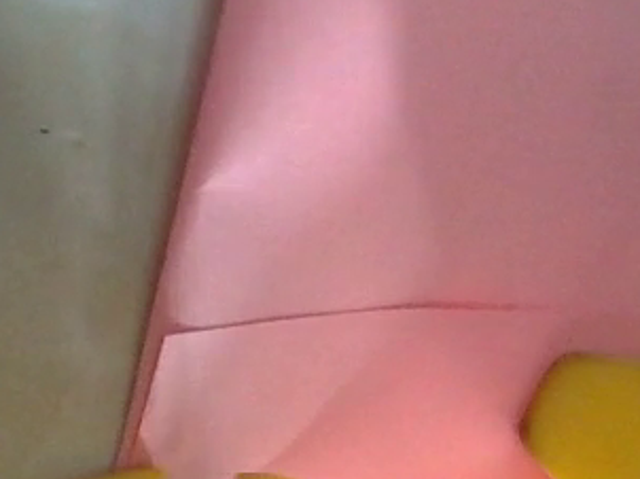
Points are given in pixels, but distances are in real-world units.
| spatial distance the point at x=299, y=272 to the point at x=189, y=166 | 2.1 centimeters |
| the point at x=621, y=242/the point at x=11, y=367 farther from lens | the point at x=621, y=242 |
| point-to-point distance the point at x=11, y=367–the point at x=350, y=450 | 5.2 centimeters |
| farther of the point at x=189, y=166 and the point at x=350, y=450 | the point at x=350, y=450 |
| the point at x=416, y=90 to the point at x=621, y=242 straight line | 5.9 centimeters |
| the point at x=416, y=90 observed depth | 9.7 centimeters |
